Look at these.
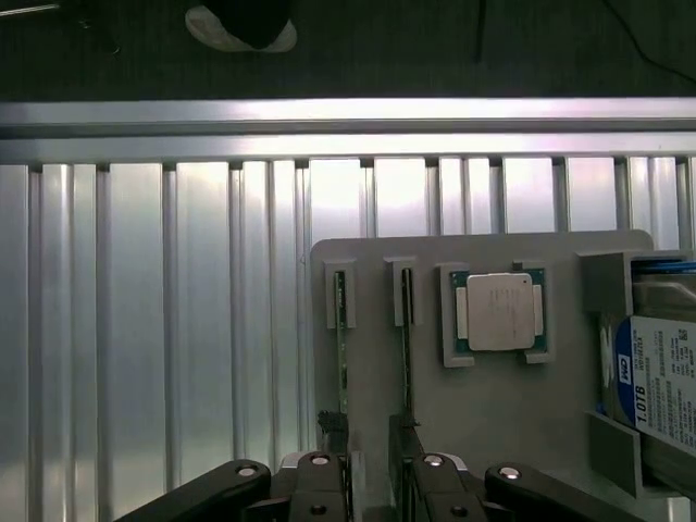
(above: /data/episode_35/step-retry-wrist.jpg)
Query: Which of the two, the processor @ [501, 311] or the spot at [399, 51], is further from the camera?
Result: spot at [399, 51]
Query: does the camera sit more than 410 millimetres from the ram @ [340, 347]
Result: no
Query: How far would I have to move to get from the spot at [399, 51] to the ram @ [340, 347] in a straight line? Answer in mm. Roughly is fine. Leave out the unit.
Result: 1114
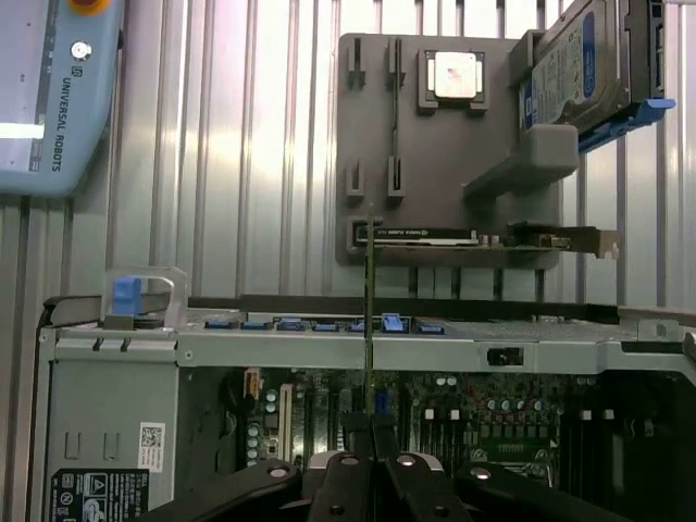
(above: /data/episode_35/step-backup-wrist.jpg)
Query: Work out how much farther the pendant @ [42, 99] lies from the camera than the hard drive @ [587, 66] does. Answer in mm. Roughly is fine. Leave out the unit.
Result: 69
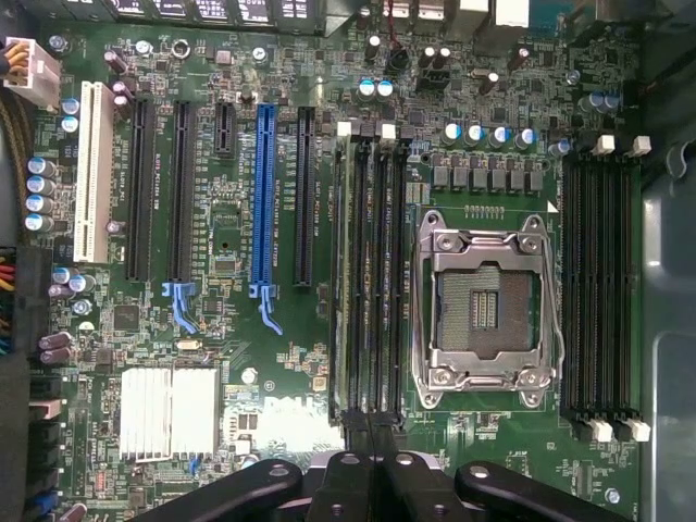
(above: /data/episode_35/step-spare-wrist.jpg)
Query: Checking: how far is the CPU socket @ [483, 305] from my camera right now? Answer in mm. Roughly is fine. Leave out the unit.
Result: 227
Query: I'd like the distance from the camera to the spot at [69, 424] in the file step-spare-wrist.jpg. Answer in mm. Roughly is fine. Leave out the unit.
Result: 210
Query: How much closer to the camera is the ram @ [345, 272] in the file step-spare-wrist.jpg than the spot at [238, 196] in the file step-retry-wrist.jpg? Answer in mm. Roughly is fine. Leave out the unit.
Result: 39
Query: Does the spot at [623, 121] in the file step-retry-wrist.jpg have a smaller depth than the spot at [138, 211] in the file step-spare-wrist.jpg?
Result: no
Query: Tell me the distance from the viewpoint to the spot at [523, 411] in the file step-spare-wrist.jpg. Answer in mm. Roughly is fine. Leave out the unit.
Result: 229
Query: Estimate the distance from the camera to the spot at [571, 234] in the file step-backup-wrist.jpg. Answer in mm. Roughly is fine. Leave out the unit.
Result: 313
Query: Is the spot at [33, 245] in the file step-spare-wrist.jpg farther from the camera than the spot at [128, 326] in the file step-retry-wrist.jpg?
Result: no
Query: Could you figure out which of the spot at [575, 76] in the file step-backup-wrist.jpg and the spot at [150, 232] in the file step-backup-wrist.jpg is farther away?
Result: spot at [150, 232] in the file step-backup-wrist.jpg
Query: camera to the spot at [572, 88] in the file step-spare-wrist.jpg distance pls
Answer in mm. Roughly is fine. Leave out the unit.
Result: 237
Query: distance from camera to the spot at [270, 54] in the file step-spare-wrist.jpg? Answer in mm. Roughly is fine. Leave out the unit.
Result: 225
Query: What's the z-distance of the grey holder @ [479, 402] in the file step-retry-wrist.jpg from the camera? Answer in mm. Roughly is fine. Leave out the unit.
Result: 249
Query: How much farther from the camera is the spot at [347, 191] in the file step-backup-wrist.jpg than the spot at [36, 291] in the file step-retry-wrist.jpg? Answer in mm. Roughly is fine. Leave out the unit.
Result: 117
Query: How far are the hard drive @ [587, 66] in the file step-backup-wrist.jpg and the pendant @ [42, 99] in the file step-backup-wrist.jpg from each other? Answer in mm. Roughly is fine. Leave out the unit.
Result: 426
